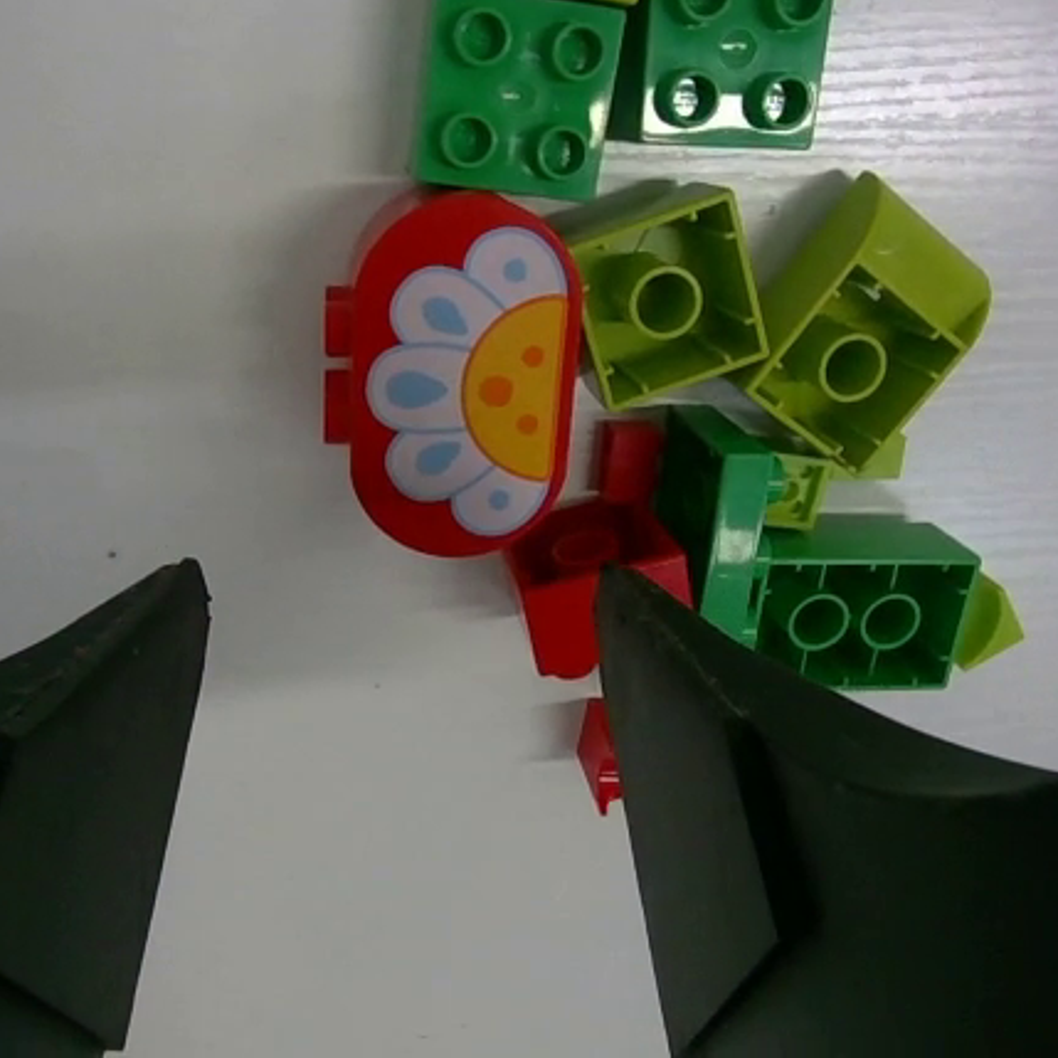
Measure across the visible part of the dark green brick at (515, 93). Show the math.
Real span ≈ 3.2 cm
Edges: (422, 77), (609, 111)
Span in pixels = √((609 − 422)² + (111 − 77)²) = 190 px
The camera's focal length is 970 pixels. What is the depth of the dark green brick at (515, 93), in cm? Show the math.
Depth = focal length × real span ÷ span in pixels = 970 × 3.2 ÷ 190 = 16.3 cm
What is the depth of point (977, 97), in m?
0.185
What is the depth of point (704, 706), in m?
0.091
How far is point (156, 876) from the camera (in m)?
0.125
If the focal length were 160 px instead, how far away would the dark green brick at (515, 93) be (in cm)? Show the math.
Depth = focal length × real span ÷ span in pixels = 160 × 3.2 ÷ 190 = 2.7 cm
